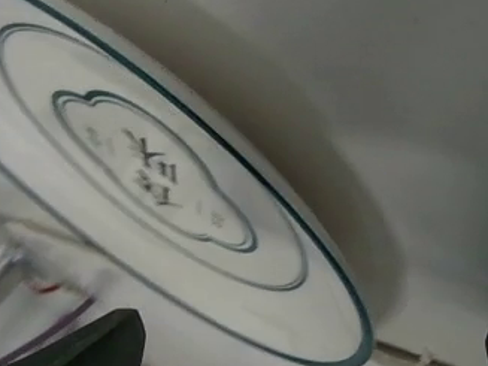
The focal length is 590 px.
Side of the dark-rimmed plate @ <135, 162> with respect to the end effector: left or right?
My answer: left.
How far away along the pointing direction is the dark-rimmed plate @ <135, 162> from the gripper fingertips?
6.1 cm along the approach axis.
